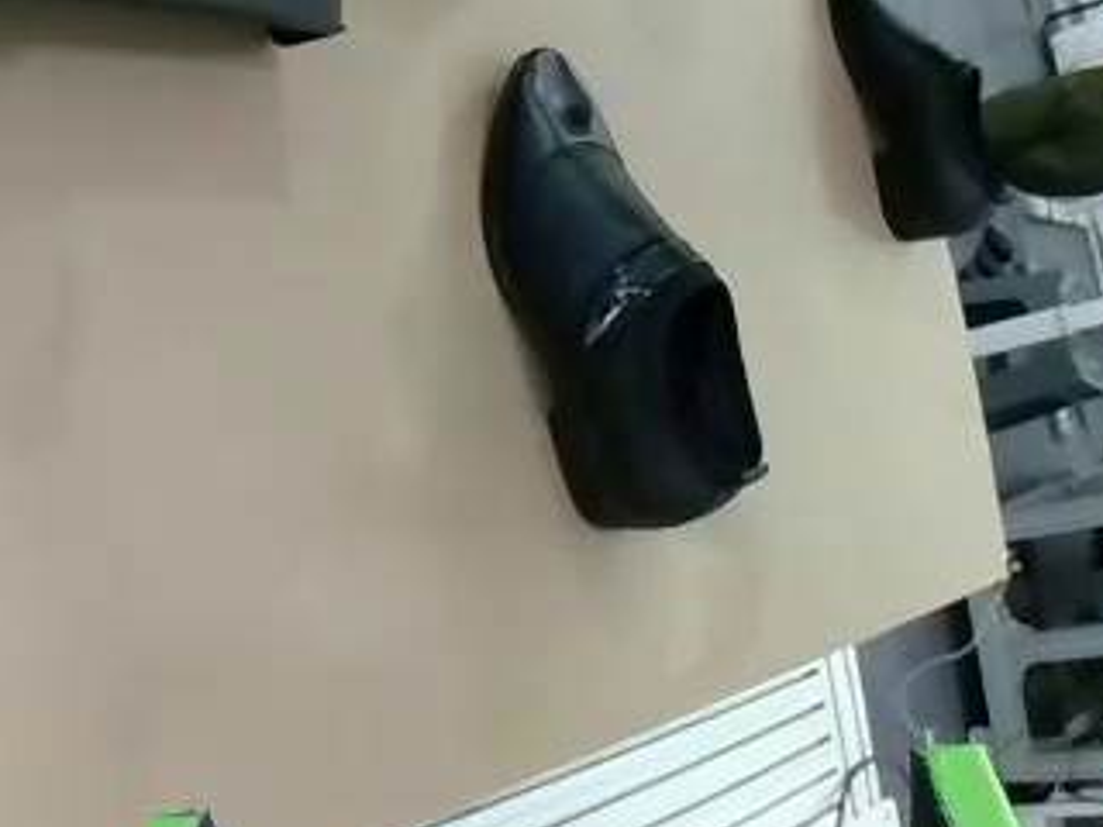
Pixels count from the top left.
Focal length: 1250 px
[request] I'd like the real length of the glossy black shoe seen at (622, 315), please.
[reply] About 26.9 centimetres.
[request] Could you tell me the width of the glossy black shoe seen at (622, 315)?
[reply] About 10.3 centimetres.
